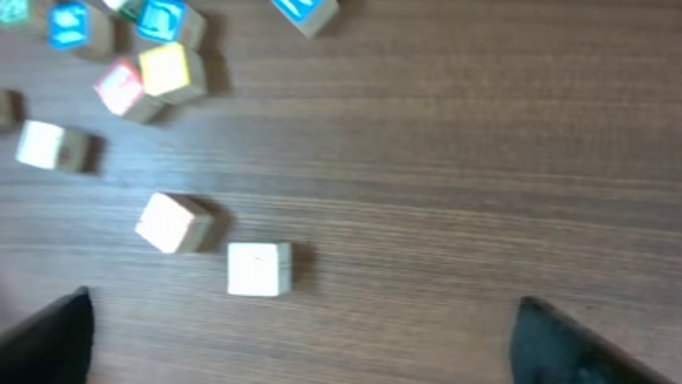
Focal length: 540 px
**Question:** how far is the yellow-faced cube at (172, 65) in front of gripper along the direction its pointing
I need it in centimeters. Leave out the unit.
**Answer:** 26.6

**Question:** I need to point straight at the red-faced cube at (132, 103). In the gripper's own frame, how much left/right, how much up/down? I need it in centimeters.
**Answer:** left: 11.5, down: 6.5

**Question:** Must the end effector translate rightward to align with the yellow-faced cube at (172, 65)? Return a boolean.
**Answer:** false

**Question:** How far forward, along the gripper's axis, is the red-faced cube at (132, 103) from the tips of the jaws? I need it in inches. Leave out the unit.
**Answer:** 10.2

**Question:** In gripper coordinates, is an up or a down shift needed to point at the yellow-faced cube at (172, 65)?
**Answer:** down

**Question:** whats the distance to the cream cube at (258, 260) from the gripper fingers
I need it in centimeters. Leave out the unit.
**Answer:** 22.9

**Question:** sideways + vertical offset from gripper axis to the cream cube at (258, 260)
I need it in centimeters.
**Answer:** left: 2.7, down: 13.3

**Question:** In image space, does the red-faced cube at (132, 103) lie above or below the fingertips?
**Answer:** above

